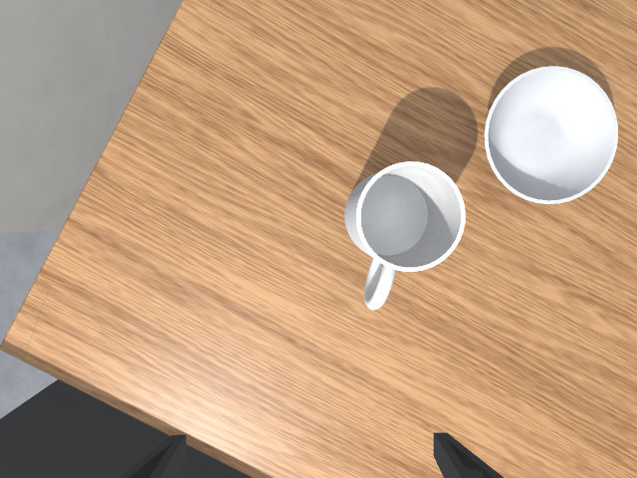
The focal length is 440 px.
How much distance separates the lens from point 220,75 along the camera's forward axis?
0.37 m

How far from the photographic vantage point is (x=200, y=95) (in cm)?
37.0

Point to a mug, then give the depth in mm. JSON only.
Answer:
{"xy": [403, 222], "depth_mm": 378}

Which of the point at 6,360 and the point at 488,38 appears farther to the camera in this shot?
the point at 6,360

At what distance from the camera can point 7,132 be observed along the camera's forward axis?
547 millimetres

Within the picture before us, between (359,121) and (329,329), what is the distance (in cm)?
18.0

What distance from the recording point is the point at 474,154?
1.248ft

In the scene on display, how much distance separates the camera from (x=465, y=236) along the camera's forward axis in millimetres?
385

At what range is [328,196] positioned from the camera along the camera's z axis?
0.38 metres

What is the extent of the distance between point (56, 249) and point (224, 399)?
0.630ft

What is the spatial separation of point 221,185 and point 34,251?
89.0 cm

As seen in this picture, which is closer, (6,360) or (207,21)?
(207,21)

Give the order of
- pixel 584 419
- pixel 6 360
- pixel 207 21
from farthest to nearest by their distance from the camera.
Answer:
1. pixel 6 360
2. pixel 584 419
3. pixel 207 21

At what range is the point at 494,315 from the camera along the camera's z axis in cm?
39.0

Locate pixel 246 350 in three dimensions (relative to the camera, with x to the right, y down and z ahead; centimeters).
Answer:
(-6.3, 9.6, 38.5)

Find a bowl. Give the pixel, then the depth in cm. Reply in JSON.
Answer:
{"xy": [550, 134], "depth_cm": 37.8}

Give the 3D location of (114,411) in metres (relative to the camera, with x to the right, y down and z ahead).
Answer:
(-0.276, 0.234, 0.601)

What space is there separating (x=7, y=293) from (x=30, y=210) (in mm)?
499

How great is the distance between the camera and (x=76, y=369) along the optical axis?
38.1 centimetres
